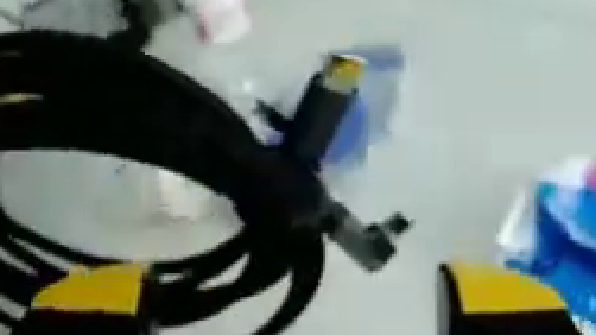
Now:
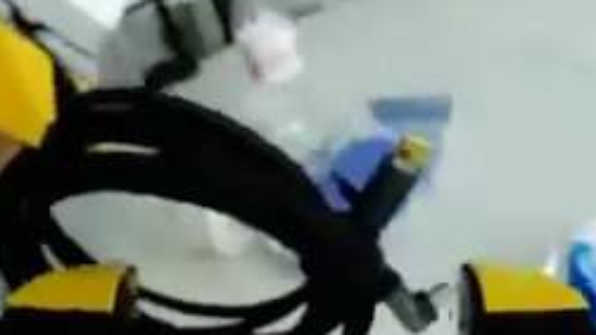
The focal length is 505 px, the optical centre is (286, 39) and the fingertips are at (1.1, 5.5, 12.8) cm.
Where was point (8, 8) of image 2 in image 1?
out of view
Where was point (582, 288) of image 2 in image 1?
[551, 231]
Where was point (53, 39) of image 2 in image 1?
out of view
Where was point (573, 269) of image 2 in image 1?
[541, 210]
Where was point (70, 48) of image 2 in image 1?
out of view
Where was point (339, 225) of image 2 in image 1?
[272, 160]
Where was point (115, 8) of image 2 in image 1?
out of view
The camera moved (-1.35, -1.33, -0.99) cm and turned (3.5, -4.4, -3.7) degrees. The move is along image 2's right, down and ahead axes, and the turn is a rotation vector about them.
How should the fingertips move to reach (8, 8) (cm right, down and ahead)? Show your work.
Match in image 1: out of view, so can't triangulate
Depth by eye: about 20.5 cm
Right of the camera: about -12.7 cm
Down from the camera: about -1.4 cm
Offset = (right, down, depth) - fingertips = (-12.7, -1.4, 20.5) - (1.1, 5.5, 12.8) = (-13.8, -6.9, 7.7) cm
Between the fingers? no
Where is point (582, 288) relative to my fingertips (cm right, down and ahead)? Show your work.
Match in image 1: (551, 231)
Lens distortion: too large to triangulate
Depth by eye: about 21.0 cm
Right of the camera: about 15.7 cm
Down from the camera: about 13.2 cm
Offset = (right, down, depth) - fingertips = (15.7, 13.2, 21.0) - (1.1, 5.5, 12.8) = (14.6, 7.7, 8.2) cm
Between the fingers? no
